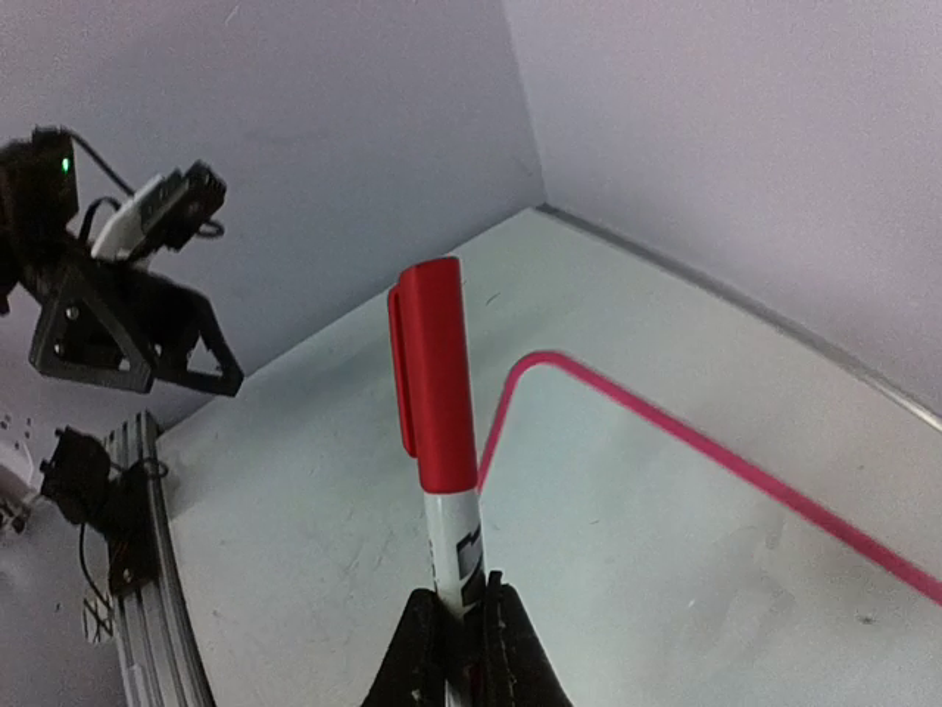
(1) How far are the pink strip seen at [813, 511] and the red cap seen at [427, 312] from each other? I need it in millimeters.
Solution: 147 mm
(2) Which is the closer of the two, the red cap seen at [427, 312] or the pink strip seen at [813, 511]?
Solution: the red cap
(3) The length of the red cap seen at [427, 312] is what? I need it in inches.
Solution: 1.6 in
